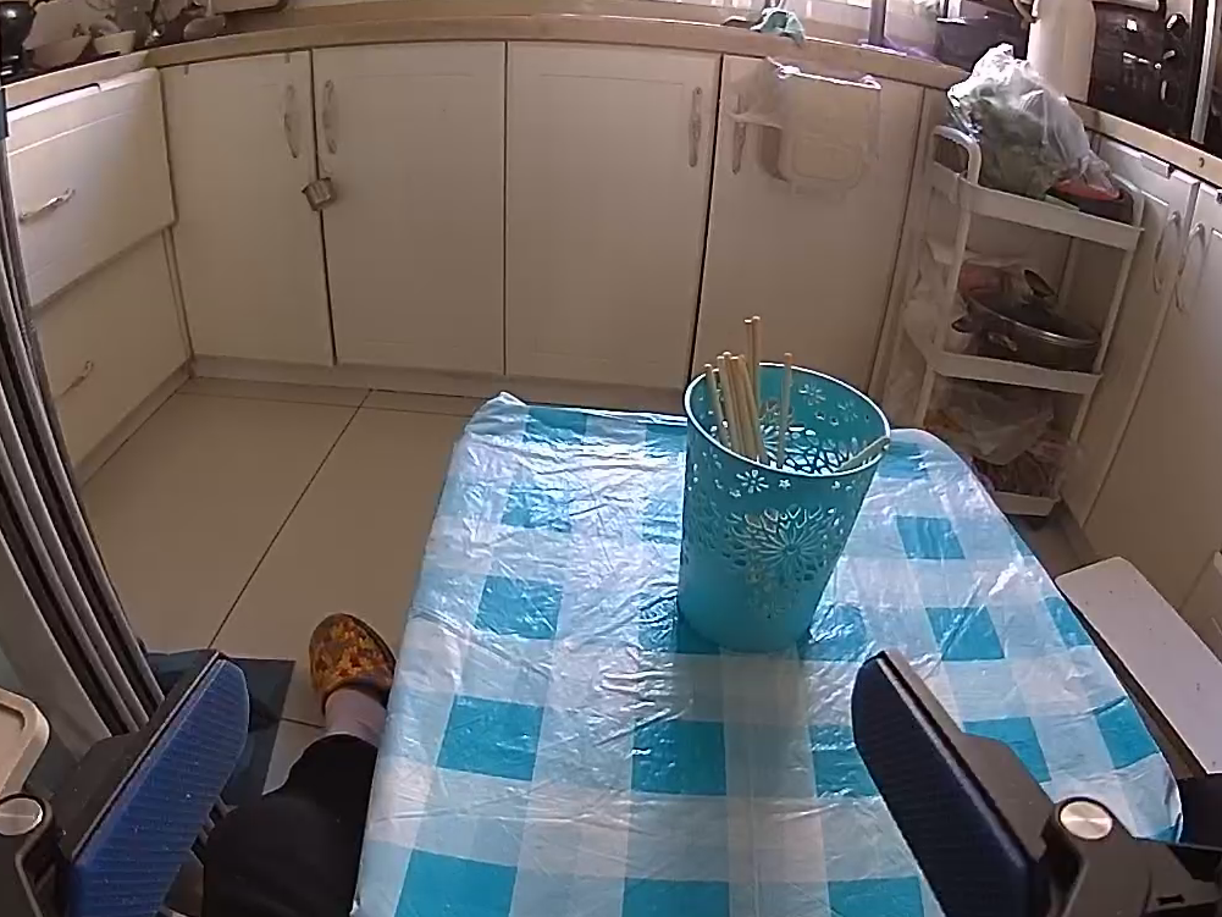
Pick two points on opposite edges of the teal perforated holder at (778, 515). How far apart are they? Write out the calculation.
Actual size ≈ 10.7 cm
Opposite edges: (684, 505), (859, 510)
Size in pixels = sqrt((859 - 684)^2 + (510 - 505)^2) = 175 px
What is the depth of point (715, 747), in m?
0.42
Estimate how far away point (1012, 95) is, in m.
0.87
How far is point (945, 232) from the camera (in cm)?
107.1
